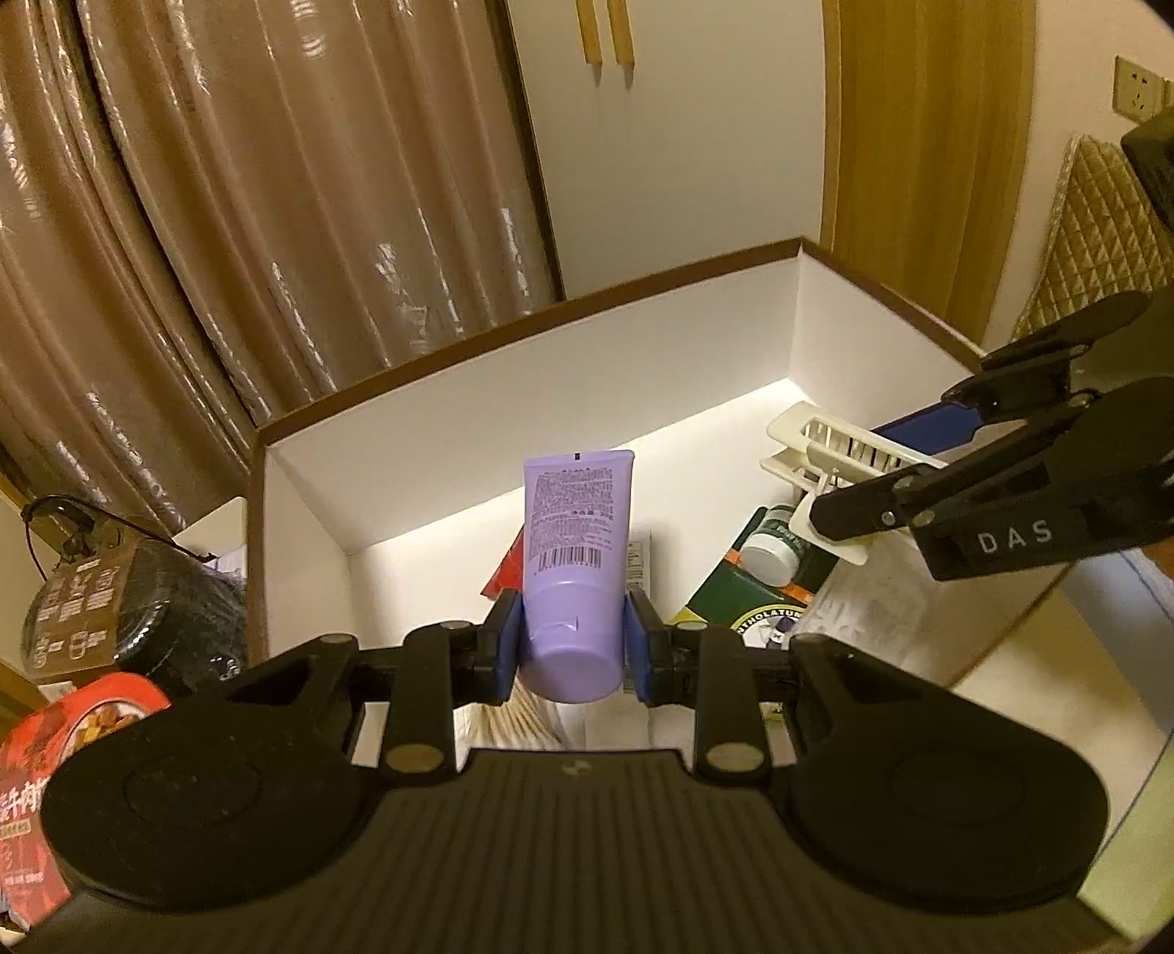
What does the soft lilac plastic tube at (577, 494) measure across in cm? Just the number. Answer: 2.8
